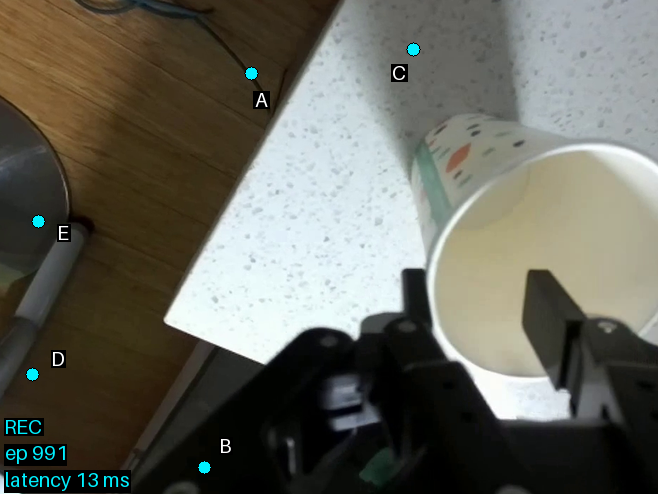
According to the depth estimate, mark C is 0.23 m from the camera.
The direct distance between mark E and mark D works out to 0.44 m.
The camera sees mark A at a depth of 1.11 m.
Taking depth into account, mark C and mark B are 0.20 m apart.
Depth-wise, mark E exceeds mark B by 1.15 m.
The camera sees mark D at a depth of 1.42 m.
